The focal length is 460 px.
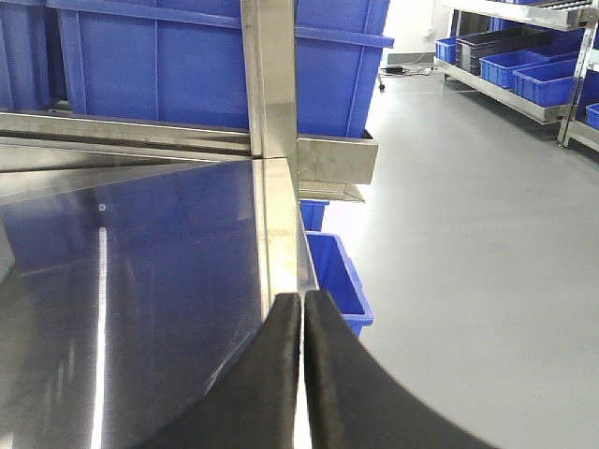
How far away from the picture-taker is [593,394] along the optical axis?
4.048 feet

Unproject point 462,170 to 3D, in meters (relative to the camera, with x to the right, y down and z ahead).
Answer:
(0.918, -0.211, 2.599)

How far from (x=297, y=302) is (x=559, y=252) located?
2.032 m

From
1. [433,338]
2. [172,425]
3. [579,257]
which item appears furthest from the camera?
[579,257]

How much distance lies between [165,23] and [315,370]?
652 mm

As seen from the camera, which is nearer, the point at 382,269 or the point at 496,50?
the point at 382,269

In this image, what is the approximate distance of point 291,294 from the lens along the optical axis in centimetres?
11.4

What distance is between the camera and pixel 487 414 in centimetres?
118.2

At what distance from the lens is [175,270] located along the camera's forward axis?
39.8cm

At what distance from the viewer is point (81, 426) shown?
25.8cm

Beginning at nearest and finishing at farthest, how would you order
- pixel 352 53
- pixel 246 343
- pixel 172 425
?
pixel 172 425 < pixel 246 343 < pixel 352 53

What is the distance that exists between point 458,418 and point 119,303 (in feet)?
3.546

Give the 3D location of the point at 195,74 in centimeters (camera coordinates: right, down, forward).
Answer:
(-15.0, -19.6, 68.0)

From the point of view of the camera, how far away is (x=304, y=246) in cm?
43.7

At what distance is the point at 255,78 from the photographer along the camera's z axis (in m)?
0.598

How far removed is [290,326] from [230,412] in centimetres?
3.0

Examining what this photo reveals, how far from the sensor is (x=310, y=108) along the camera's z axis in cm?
72.7

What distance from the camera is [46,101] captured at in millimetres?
696

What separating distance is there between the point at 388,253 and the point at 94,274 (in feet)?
5.105

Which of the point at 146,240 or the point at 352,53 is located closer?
the point at 146,240

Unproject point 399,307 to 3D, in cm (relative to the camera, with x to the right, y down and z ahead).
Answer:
(33.8, 33.2, 155.9)

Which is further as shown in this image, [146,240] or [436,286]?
[436,286]

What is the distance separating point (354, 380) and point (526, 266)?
1.900m
